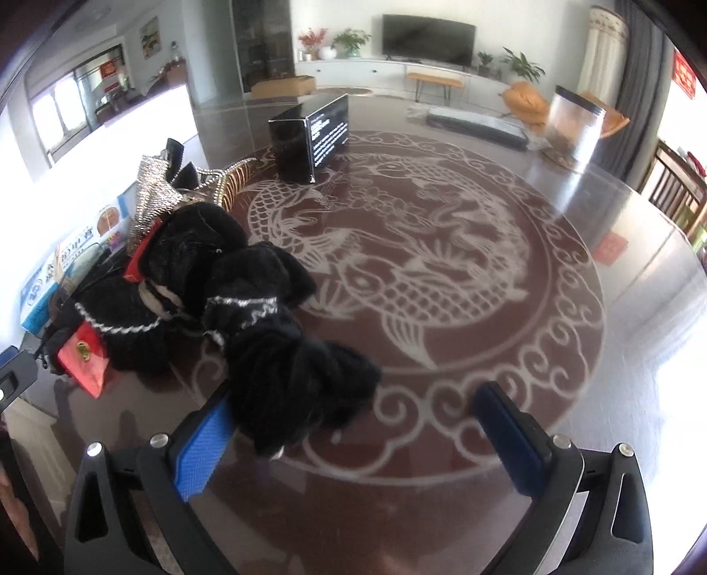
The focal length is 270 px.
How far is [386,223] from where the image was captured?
0.576ft

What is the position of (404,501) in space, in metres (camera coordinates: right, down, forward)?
(0.018, 0.079, 0.086)

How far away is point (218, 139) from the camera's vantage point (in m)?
0.304

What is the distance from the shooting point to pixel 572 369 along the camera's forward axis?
113 mm

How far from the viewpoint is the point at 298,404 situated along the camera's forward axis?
0.280ft

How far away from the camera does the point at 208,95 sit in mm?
2636

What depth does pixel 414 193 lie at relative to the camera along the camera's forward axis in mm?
197

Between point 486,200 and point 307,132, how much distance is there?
15.1cm

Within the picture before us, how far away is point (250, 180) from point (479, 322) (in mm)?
222

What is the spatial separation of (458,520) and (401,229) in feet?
0.543

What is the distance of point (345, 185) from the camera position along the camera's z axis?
0.204m

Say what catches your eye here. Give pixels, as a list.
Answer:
- black fluffy hair ties (283, 354)

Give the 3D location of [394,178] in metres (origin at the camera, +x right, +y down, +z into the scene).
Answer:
(0.030, -0.105, 0.210)

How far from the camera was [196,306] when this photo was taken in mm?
115

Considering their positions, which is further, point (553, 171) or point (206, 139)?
point (206, 139)

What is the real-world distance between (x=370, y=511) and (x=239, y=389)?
71mm

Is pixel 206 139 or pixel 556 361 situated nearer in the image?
pixel 556 361

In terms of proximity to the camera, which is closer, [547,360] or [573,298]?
[547,360]
